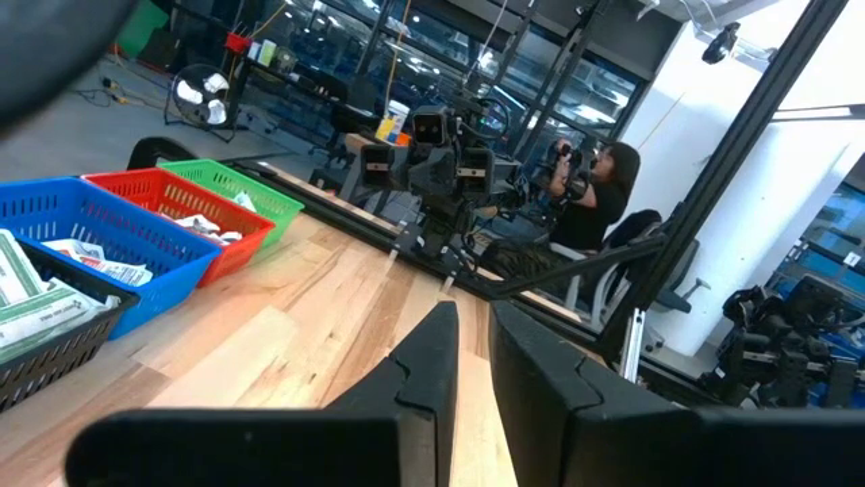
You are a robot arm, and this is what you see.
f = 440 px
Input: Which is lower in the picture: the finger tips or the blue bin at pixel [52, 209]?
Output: the finger tips
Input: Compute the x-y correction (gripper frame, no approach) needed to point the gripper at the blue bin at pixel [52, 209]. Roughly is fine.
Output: 34 cm to the left, then 4 cm down
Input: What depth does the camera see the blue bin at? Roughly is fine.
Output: 38 cm
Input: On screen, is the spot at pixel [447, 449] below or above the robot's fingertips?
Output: below
